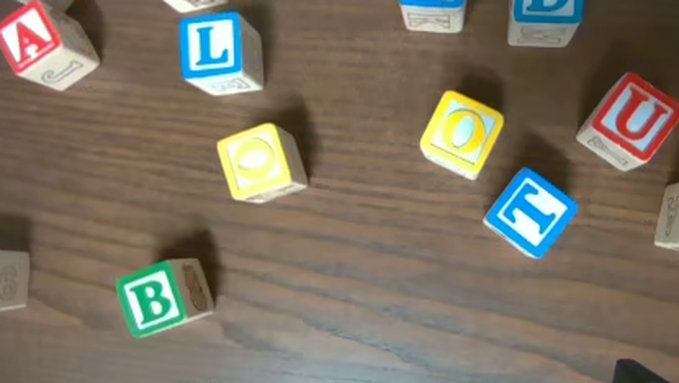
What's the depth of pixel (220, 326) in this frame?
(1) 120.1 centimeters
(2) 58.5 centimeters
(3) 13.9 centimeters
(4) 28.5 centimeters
4
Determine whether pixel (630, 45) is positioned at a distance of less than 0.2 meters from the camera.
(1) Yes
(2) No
2
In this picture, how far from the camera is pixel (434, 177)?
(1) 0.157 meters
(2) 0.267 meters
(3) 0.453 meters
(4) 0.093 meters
2
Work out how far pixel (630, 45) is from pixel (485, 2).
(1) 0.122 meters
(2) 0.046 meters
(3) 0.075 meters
3
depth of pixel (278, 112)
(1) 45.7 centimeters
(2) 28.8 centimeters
2
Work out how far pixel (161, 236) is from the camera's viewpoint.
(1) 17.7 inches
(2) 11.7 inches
2
